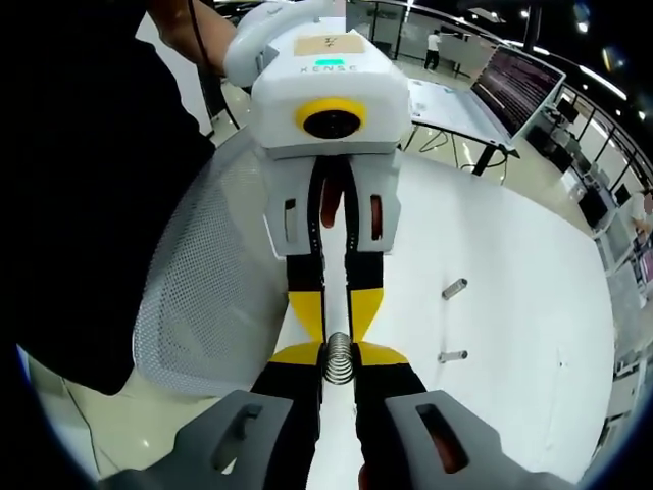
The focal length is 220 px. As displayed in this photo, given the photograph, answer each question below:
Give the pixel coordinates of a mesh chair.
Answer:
[215, 296]

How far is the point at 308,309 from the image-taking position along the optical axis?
13.0cm

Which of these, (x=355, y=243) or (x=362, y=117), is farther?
(x=355, y=243)

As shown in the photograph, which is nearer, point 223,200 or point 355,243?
point 355,243

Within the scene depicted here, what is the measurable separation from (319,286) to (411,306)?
0.707 ft

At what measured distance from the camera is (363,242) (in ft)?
0.414

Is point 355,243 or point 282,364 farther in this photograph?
point 355,243

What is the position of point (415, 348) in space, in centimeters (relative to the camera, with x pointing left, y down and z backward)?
(-11.2, 13.8, -26.3)

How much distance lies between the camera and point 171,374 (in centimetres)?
12.4

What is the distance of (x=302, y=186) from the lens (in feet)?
0.402

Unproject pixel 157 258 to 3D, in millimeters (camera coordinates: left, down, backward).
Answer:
(164, 9, -150)

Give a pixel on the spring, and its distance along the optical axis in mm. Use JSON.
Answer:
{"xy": [339, 359], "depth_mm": 107}

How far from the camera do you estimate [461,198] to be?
420mm

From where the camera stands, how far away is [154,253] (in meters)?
0.147

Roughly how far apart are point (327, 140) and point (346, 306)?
23.9 cm

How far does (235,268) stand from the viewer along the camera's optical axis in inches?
10.24

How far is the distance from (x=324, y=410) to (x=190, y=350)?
17.7cm

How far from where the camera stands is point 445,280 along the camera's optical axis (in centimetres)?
31.8

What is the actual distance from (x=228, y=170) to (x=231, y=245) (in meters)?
0.098
